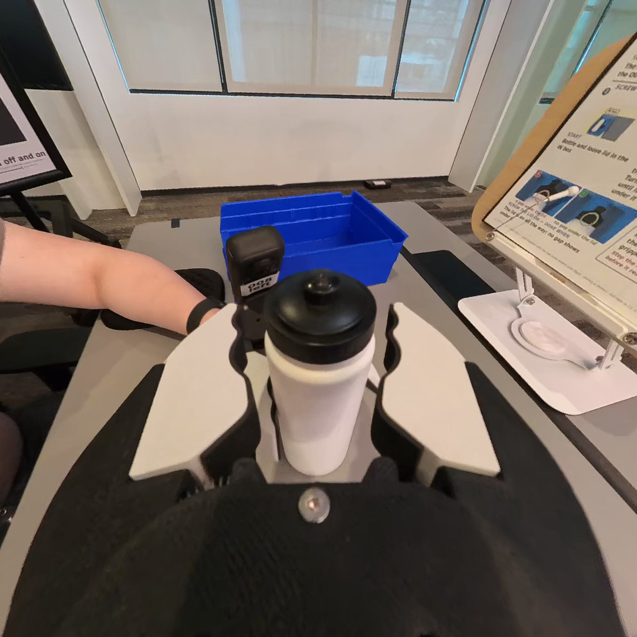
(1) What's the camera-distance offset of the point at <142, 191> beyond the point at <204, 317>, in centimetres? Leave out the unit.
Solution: 213.3
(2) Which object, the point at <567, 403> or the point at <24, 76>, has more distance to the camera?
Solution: point at <24, 76>
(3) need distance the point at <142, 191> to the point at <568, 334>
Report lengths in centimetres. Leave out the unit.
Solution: 312.4
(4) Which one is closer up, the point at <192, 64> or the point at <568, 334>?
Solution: point at <568, 334>
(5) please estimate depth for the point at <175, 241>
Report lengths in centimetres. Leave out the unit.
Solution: 59.9
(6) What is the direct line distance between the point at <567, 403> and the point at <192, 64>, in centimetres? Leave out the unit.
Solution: 298.6
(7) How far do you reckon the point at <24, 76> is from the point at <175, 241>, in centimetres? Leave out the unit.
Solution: 95.8
